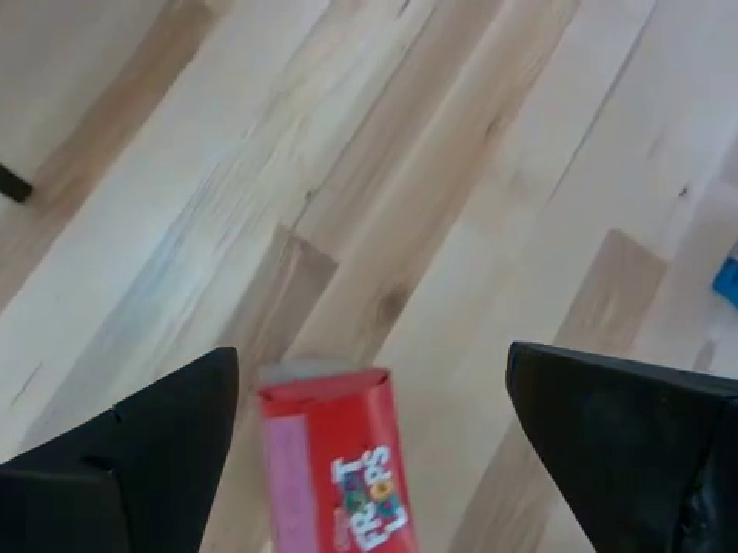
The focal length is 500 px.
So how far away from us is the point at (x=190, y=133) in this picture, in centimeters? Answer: About 26.5 cm.
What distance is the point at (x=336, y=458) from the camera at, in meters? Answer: Estimated at 0.143 m.
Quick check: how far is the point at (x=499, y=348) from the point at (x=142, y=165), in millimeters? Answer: It's about 225 mm.
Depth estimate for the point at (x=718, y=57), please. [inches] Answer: I'd estimate 14.4 in.
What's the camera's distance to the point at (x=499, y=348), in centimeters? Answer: Its depth is about 29.9 cm.
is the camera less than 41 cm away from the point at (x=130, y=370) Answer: Yes
